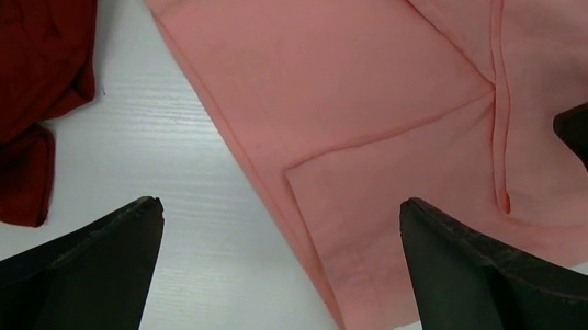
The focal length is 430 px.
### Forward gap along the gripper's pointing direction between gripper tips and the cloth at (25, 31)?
Something like 133mm.

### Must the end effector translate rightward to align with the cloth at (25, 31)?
no

